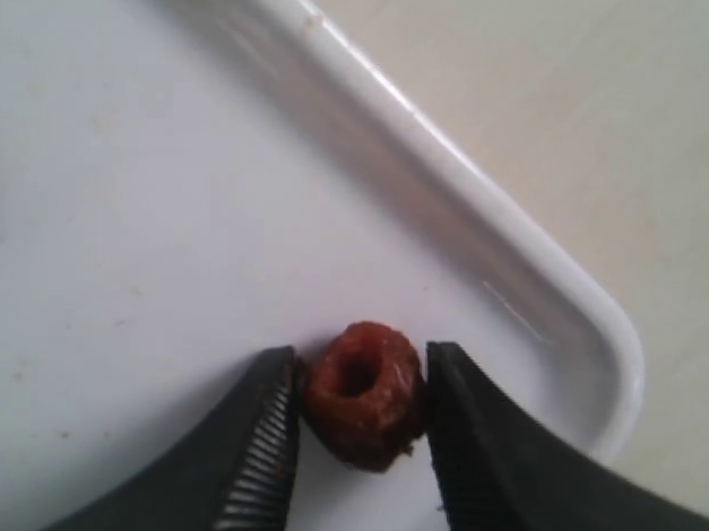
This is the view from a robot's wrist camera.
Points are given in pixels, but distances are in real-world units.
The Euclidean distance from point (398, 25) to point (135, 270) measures 70 mm.
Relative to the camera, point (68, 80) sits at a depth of 98 mm.
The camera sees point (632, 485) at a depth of 69 mm.
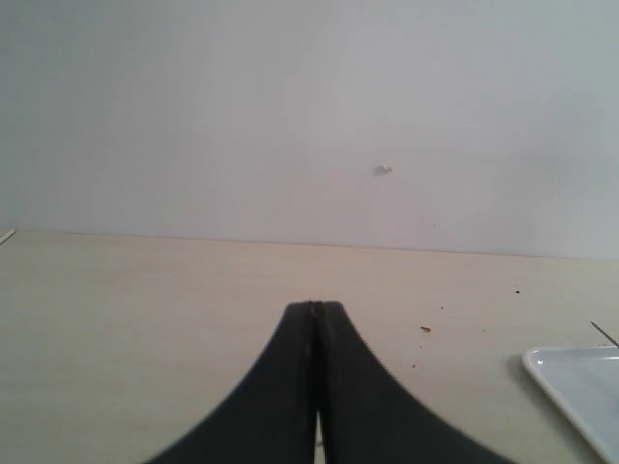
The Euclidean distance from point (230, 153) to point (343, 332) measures 561 mm.
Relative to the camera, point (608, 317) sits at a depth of 580 mm.
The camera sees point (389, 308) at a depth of 559 mm.
